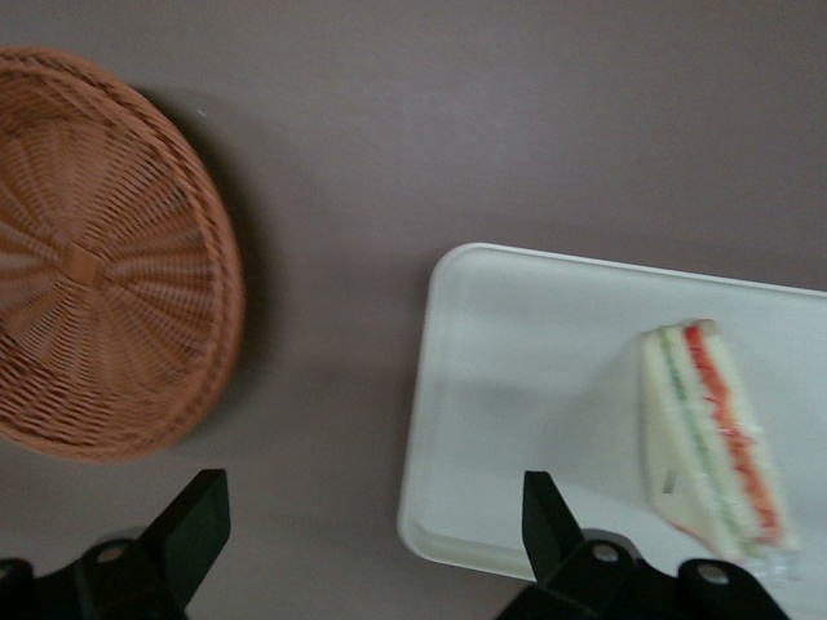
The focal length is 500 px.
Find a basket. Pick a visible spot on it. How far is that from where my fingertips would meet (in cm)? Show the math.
Where the fingertips would meet: at (379, 477), depth ≈ 16.3 cm
Basket: at (104, 258), depth ≈ 38.7 cm
Ahead = object depth - fingertip depth = 38.7 - 16.3 = 22.4 cm
Right of the fingertips ≈ -23.1 cm
Down from the fingertips ≈ -9.7 cm
Total distance = √(ahead² + right² + down²) = √(22.4² + (-23.1)² + (-9.7)²) = 33.6 cm
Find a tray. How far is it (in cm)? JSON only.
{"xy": [517, 386], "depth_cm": 37.8}
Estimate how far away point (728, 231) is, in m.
0.334
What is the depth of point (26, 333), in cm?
41.4
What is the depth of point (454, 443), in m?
0.396
